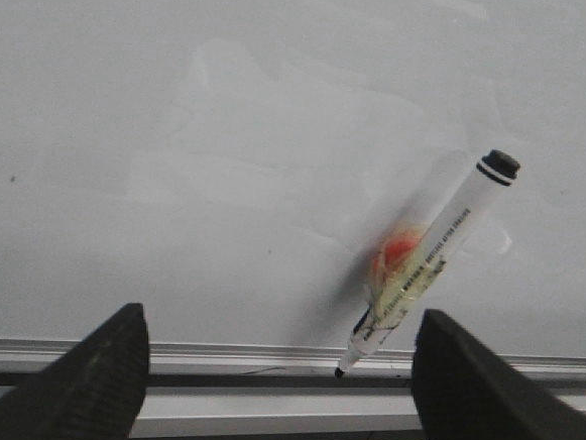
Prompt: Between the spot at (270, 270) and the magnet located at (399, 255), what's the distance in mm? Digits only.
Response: 59

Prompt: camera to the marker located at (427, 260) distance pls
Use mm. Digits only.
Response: 215

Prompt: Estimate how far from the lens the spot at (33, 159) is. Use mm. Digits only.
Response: 169

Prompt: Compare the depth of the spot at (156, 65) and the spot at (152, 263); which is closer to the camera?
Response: spot at (156, 65)

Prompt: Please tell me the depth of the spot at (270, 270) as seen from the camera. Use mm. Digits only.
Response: 226

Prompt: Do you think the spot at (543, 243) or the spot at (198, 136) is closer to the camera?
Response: spot at (198, 136)

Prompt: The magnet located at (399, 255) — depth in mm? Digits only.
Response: 228

